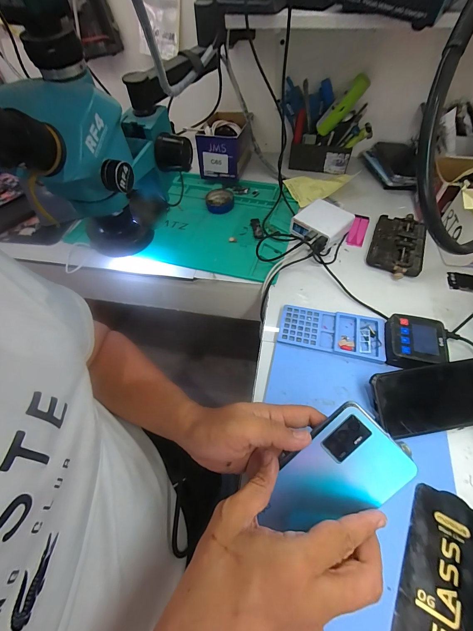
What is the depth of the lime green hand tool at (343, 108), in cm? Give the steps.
Opposite edges: (367, 76), (318, 134)
True span parallel to the image plane ≈ 16.1 cm
Apparent span = √((367 - 318)² + (134 - 76)²) = 76 px
Focal length ≈ 270 px
Distance = focal length × true span / apparent span = 270 × 16.1 / 76 = 57.2 cm
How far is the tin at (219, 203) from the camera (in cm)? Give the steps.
Opposite edges: (205, 201), (234, 201)
True span parallel to the image plane ≈ 6.5 cm
Apparent span = 234 - 205 = 29 px
Distance = focal length × true span / apparent span = 270 × 6.5 / 29 = 60.5 cm
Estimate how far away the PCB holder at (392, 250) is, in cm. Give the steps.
Opposite edges: (408, 215), (408, 277)
True span parallel to the image plane ≈ 11.8 cm
Apparent span = 277 - 215 = 62 px
Distance = focal length × true span / apparent span = 270 × 11.8 / 62 = 51.4 cm
